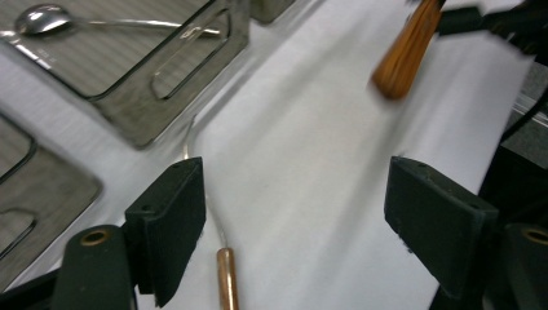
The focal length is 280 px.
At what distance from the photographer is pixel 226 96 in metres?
0.250

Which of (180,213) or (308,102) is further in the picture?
(308,102)

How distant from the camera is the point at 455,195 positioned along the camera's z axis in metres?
0.071

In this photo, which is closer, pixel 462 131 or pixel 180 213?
pixel 180 213

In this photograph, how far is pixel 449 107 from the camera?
26.2 centimetres

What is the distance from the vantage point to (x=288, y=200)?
218 mm

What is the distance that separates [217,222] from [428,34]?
18.6 cm

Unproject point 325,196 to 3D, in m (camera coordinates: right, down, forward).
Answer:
(0.040, 0.033, 0.221)

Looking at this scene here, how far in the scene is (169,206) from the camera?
0.072m

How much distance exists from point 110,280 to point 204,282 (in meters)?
0.155

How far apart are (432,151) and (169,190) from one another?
23.5cm

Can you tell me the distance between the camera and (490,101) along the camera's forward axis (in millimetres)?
268

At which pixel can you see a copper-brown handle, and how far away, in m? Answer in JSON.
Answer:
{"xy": [226, 284], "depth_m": 0.185}

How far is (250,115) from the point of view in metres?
0.244

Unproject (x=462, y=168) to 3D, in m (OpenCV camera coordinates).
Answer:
(0.161, 0.011, 0.239)

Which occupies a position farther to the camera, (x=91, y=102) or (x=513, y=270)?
(x=91, y=102)

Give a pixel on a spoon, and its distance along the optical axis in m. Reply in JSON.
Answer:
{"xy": [45, 18], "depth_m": 0.258}

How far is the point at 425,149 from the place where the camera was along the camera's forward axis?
244mm

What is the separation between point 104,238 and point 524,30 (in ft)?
0.736
